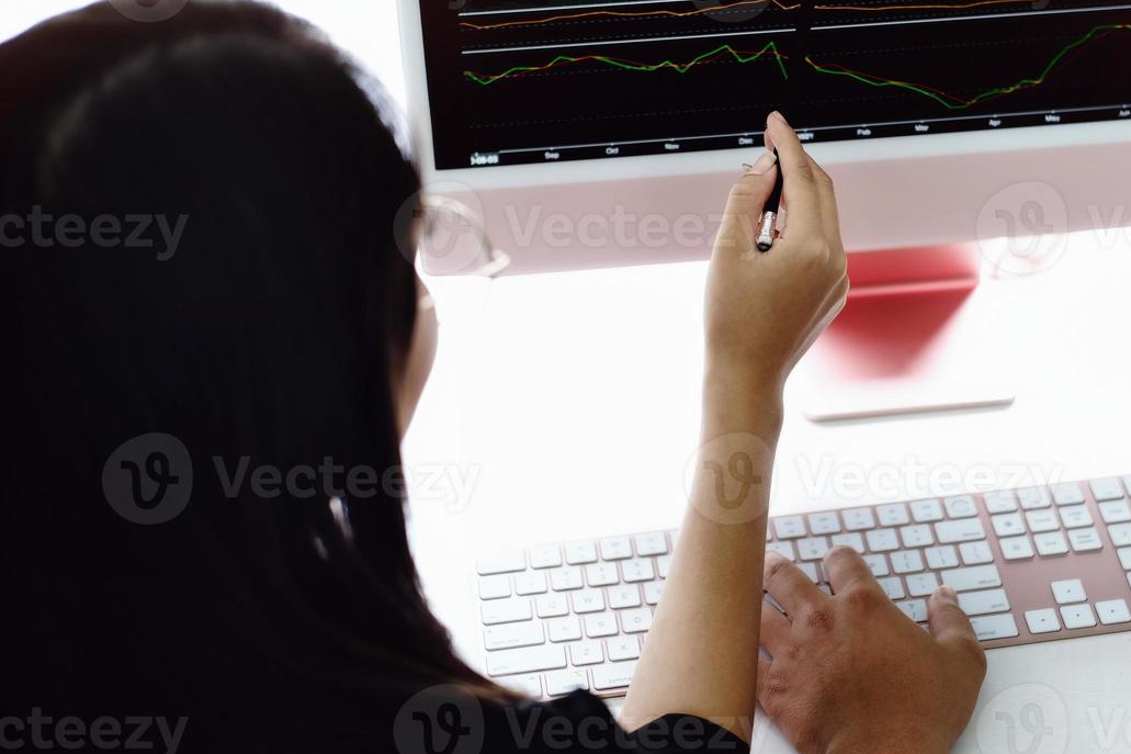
Q: Do you know how wide the monitor stand is?
Options: 12.9 centimeters | 5.6 centimeters | 8.5 centimeters
A: 12.9 centimeters
Q: the black and white pen how wide
A: 0.8 centimeters
Q: Camera-to-black and white pen range?
Options: 61.0 centimeters | 107.4 centimeters
A: 107.4 centimeters
Q: I'd like to know which is nearer the camera: the white keyboard or the monitor stand.
Options: the white keyboard | the monitor stand
A: the white keyboard
